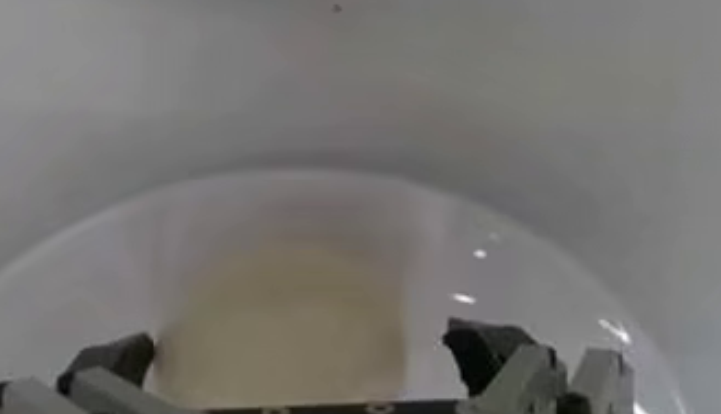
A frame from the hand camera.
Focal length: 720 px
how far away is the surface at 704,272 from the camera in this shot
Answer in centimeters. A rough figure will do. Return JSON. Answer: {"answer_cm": 31}
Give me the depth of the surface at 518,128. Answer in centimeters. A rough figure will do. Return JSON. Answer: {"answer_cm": 28}
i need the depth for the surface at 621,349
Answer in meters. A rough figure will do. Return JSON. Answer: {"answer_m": 0.28}
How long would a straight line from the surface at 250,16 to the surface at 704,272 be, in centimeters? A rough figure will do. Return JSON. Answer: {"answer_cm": 21}
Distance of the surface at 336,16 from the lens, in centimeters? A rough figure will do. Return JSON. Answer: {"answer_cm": 26}
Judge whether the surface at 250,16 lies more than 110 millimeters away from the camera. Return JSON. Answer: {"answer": true}
